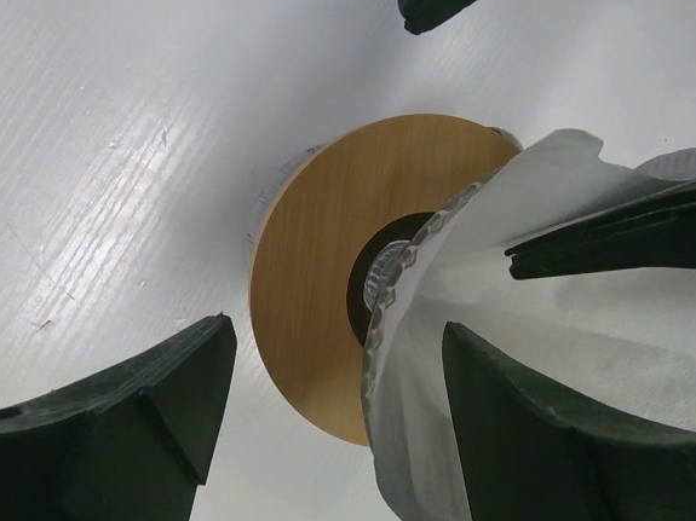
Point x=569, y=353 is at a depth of 14 centimeters.
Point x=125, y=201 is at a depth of 23 centimeters.
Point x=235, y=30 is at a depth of 23 centimeters.
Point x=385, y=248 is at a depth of 16 centimeters.
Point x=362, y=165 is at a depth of 15 centimeters.
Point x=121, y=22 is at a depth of 21 centimeters.
